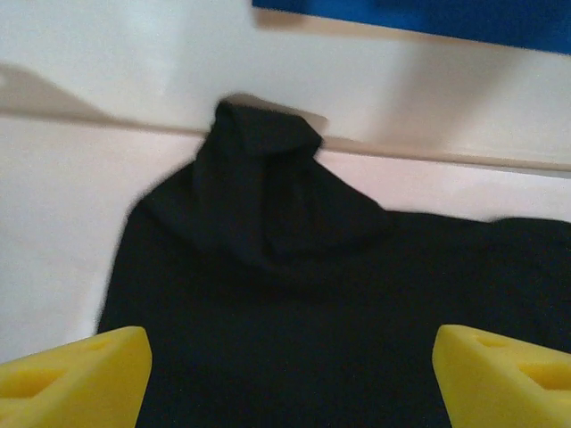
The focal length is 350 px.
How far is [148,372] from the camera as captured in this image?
96mm

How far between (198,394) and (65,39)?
25.0 centimetres

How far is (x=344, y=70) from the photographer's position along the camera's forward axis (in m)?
0.262

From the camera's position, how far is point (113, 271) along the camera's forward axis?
0.252 m

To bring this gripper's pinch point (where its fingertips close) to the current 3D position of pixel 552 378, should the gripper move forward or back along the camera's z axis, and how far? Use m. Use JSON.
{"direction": "back", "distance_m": 0.023}

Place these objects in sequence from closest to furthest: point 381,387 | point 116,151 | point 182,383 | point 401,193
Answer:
point 182,383, point 381,387, point 116,151, point 401,193

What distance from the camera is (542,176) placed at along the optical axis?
37.5 cm

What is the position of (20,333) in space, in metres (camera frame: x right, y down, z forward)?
(-0.175, 0.079, 0.230)

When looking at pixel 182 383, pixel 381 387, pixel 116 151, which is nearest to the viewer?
pixel 182 383

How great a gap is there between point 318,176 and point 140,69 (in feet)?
0.525

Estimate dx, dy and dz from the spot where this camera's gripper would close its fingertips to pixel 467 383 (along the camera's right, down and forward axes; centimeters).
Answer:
(3.9, 0.3, -1.6)

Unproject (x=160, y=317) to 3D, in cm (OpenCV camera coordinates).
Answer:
(-8.7, 7.2, 24.1)

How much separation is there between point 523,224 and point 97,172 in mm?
391

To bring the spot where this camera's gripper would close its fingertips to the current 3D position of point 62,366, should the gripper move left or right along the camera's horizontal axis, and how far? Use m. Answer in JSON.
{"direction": "left", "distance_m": 0.047}

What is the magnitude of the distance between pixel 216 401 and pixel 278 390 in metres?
0.042

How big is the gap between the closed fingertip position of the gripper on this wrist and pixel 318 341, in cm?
17.5

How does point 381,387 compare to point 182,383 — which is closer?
point 182,383

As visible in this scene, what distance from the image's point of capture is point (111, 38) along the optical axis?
0.230m

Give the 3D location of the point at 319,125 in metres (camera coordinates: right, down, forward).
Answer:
(0.031, -0.080, 0.319)

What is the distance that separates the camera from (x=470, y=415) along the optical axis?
0.254 feet

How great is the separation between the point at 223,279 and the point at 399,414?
0.159 meters

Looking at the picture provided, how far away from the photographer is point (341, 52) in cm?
24.6

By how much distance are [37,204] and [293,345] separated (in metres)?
0.220

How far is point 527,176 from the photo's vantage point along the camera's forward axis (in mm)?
370

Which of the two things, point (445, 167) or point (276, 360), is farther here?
point (445, 167)

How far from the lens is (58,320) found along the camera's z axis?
0.237m
